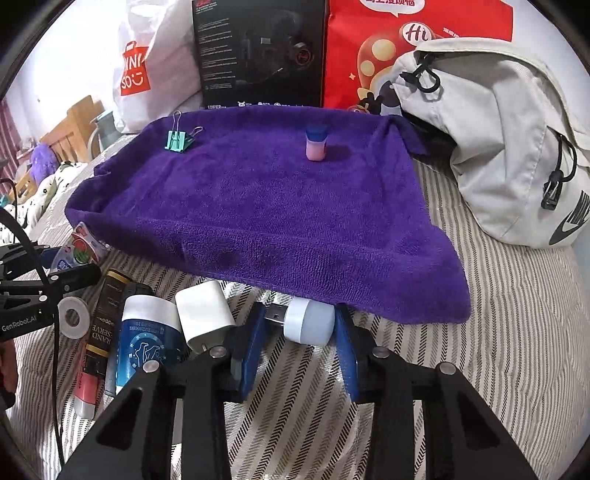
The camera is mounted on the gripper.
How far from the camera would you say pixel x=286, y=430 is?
8.6 cm
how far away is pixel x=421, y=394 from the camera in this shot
6.0 cm
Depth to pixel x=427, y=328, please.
11.6 cm
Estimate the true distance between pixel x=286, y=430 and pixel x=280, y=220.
13.4 cm
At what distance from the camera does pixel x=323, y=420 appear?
8.9 cm
